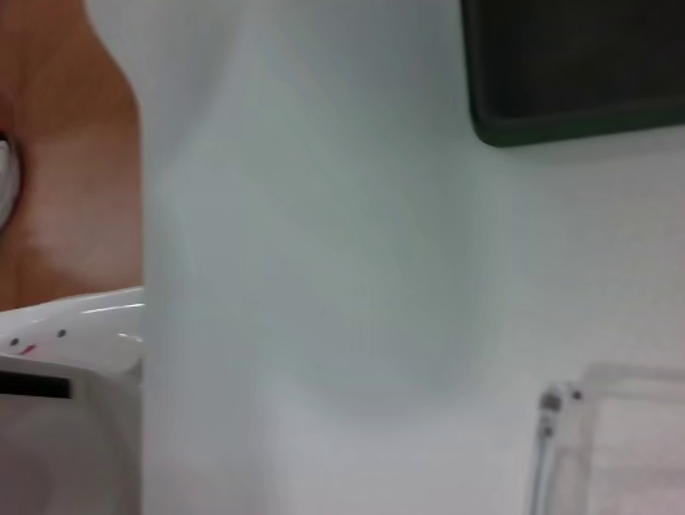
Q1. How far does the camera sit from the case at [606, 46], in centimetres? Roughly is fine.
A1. 27 cm.

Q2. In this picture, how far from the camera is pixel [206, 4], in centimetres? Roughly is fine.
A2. 31 cm.

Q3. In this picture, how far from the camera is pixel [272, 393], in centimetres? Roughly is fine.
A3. 27 cm.

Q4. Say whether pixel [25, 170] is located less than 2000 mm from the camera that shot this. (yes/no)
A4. Yes.

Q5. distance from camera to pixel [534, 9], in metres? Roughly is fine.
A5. 0.27 m.

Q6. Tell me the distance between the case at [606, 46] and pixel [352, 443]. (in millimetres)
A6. 157 mm.

